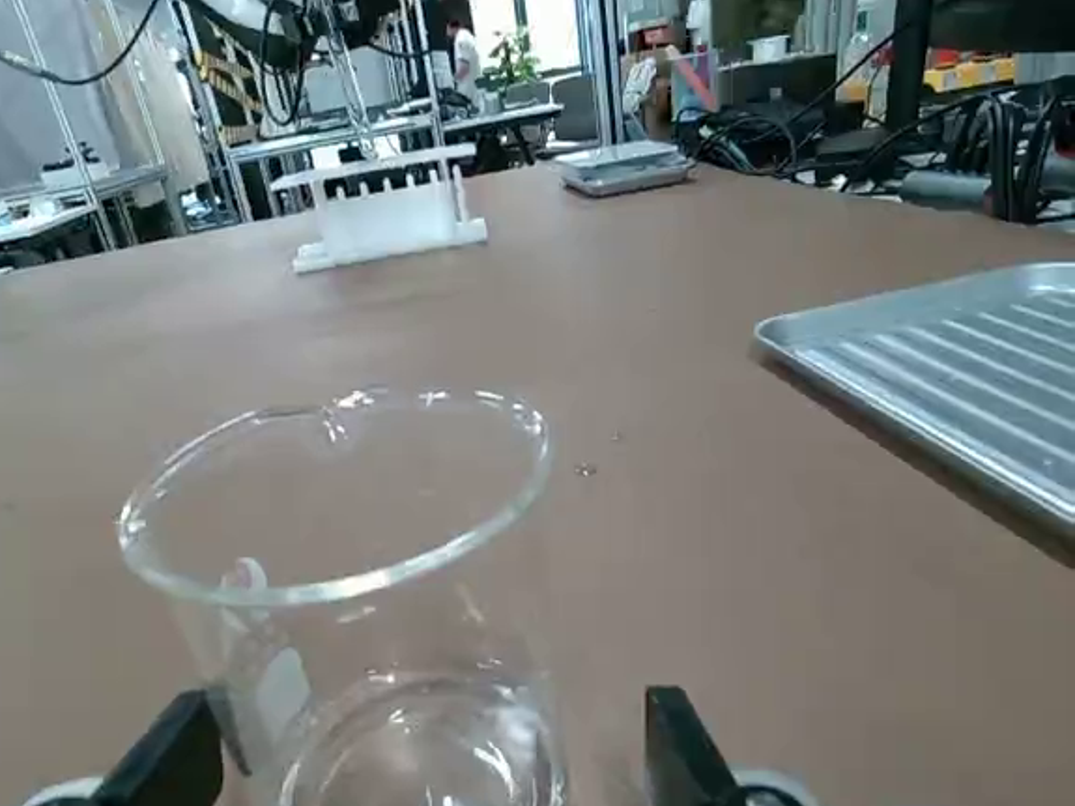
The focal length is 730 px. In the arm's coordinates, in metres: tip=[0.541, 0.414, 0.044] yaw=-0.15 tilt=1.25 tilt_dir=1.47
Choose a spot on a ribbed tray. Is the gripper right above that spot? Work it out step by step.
Ribbed tray: at (965, 359)
Going straight down, the gripper lands at: (467, 803)
Offset right in the picture: about 0.239 m
Offset up in the picture: about 0.210 m
Picture right, in the arm's axes = (cos(yaw), sin(yaw)) = (cos(-0.15), sin(-0.15)) = (0.989, -0.149)
Picture up, in the arm's axes = (-sin(yaw), cos(yaw)) = (0.149, 0.989)
Move = offset right * picture right + offset up * picture up = 0.239 * (0.989, -0.149) + 0.210 * (0.149, 0.989) = (0.268, 0.172) m
New position = tip + move = (0.541, 0.414) + (0.268, 0.172) = (0.809, 0.586) m
Distance to move = sqrt(0.268^2 + 0.172^2) = 0.318 m
Lined up (within 0.02 m)? 0.318 >= 0.02, so no
